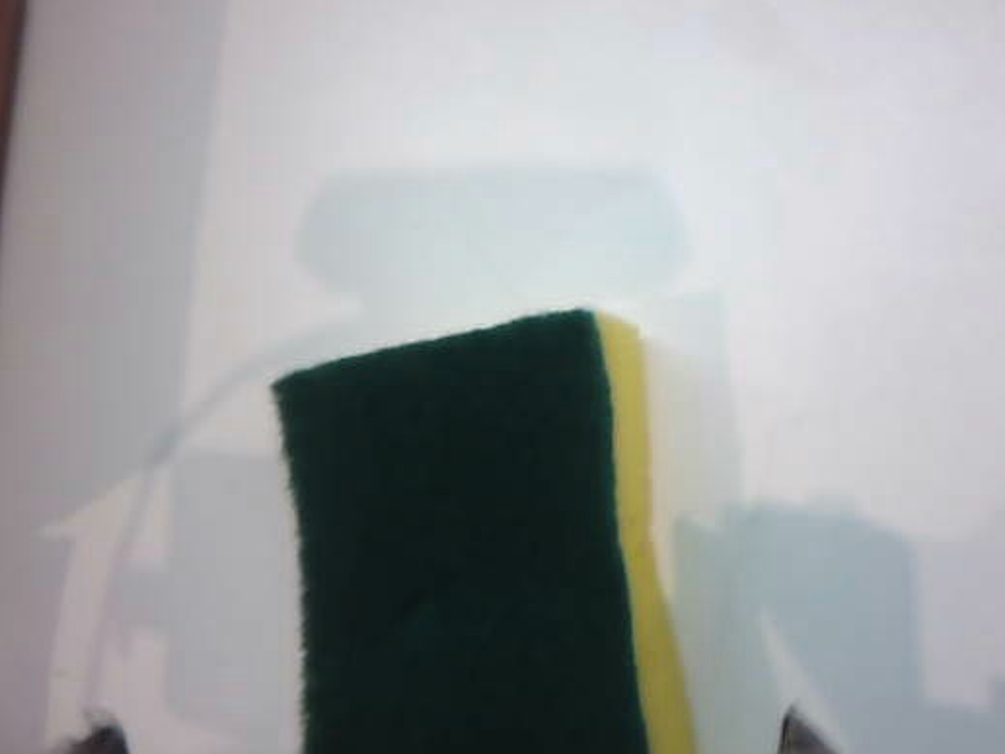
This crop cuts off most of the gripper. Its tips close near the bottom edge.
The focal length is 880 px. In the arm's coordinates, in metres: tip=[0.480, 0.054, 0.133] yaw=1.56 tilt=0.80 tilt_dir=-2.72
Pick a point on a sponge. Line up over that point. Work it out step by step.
Sponge: at (495, 706)
Where the gripper would land: (630, 658)
Gap right in the image: about -0.025 m
Gap up in the image: about -0.010 m
Image right, in the arm's axes = (cos(yaw), sin(yaw)) = (cos(1.56), sin(1.56)) = (0.011, 1.000)
Image up, in the arm's axes = (-sin(yaw), cos(yaw)) = (-1.000, 0.011)
Move = gap right * image right + gap up * image up = -0.025 * (0.011, 1.000) + (-0.010) * (-1.000, 0.011) = (0.010, -0.025) m
Target = tip + move = (0.480, 0.054) + (0.010, -0.025) = (0.490, 0.029) m
Length of the move = sqrt(0.010^2 + (-0.025)^2) = 0.027 m
Lined up already (within 0.02 m)? 0.027 >= 0.02, so no
